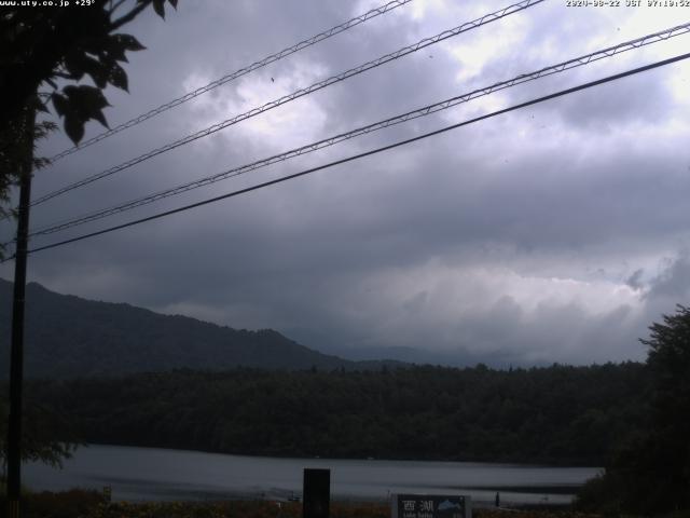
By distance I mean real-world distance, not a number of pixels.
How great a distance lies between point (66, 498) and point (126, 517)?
2708 mm

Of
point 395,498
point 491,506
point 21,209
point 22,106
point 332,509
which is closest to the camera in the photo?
point 22,106

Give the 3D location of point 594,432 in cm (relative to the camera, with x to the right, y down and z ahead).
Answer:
(2124, 1472, 7644)

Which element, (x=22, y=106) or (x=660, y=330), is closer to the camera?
(x=22, y=106)

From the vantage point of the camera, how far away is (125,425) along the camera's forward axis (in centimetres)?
7194

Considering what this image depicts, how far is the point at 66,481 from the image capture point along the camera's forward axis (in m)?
49.7

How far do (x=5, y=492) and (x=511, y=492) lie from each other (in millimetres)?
34577

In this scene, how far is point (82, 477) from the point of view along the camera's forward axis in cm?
5478

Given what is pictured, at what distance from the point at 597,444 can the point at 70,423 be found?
62.7 metres

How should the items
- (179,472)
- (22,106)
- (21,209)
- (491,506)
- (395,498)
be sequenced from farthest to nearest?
(179,472)
(491,506)
(21,209)
(395,498)
(22,106)

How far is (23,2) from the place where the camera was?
4320mm

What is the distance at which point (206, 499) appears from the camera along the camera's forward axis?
32.6 m

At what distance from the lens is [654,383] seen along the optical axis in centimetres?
3669

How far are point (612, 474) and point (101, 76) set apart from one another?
36552mm

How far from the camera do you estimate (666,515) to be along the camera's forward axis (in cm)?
2634

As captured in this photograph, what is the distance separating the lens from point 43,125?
51.4ft

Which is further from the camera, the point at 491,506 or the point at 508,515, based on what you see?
the point at 491,506

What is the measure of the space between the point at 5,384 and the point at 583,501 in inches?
929

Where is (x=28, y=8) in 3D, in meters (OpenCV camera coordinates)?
(-1.51, -1.20, 4.30)

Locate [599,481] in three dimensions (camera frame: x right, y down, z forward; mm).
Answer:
(10999, 9604, 38750)

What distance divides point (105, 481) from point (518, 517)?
31.1m

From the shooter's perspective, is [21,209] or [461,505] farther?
[21,209]

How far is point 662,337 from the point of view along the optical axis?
116 feet
